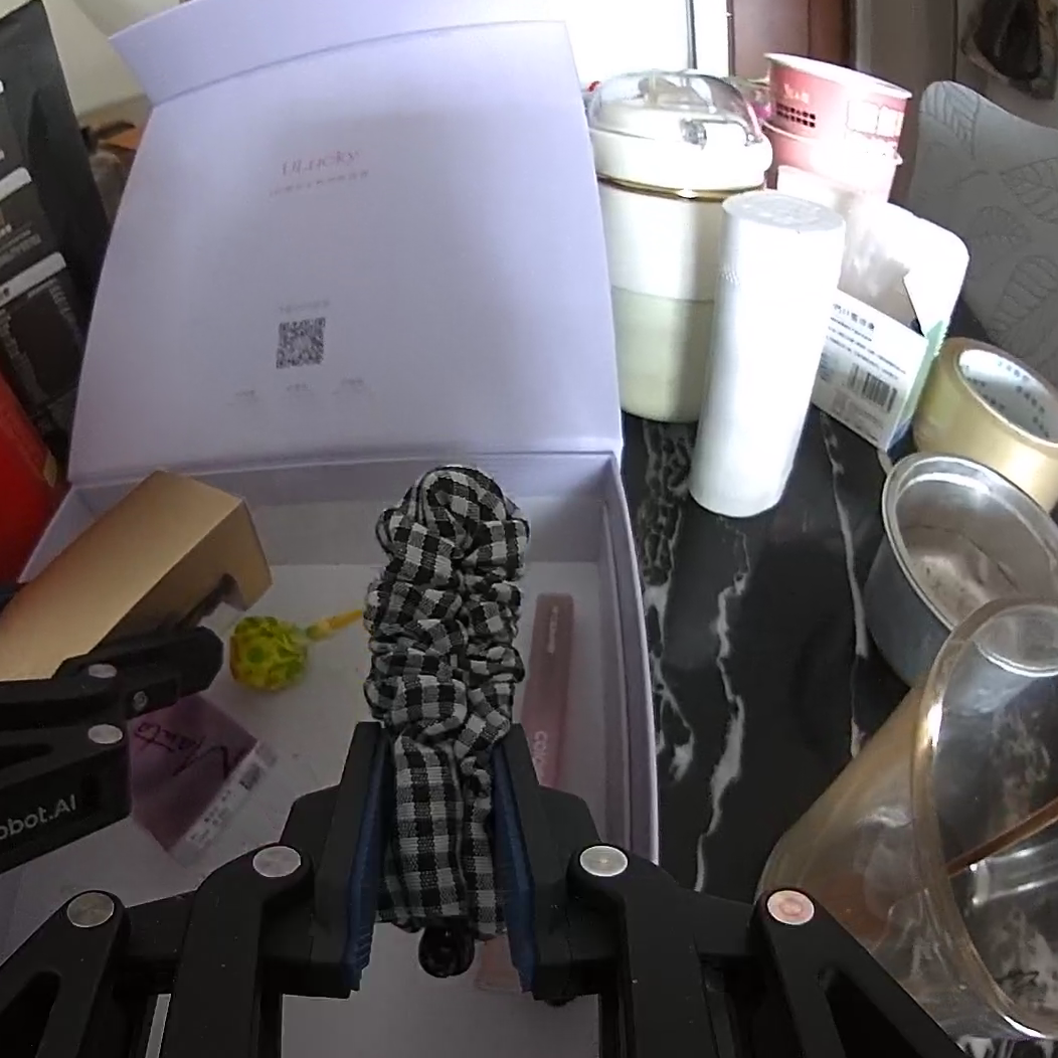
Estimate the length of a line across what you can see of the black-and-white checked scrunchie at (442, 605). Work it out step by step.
Real size ≈ 2.8 cm
Edge pixels: (367, 698), (512, 704)
Size in pixels = √((512 − 367)² + (704 − 698)²) = 145 px
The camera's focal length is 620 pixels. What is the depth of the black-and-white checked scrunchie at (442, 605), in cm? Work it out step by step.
Depth = focal length × real size / size in pixels = 620 × 2.8 / 145 = 12.0 cm
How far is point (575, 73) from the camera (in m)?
0.198
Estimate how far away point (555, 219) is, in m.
0.197
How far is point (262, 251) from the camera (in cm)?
21.8
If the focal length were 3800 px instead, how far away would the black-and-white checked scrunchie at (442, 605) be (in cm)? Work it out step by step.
Depth = focal length × real size / size in pixels = 3800 × 2.8 / 145 = 73.4 cm
